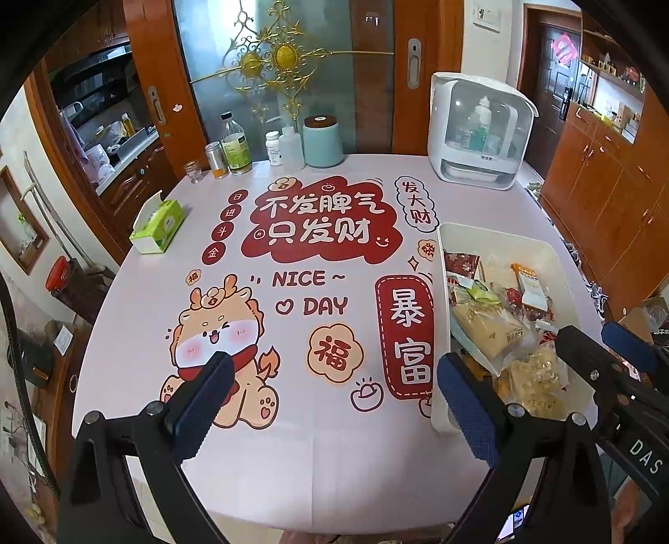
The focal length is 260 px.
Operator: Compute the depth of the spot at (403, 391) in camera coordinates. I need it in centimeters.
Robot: Its depth is about 32.0cm.
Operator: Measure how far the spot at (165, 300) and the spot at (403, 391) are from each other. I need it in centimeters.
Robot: 46.1cm
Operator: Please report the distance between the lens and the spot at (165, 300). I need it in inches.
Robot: The depth is 17.2in.
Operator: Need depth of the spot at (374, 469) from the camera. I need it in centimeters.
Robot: Estimated at 26.1cm.
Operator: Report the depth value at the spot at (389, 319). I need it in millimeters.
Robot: Roughly 388mm.
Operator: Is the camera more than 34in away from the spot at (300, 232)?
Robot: no
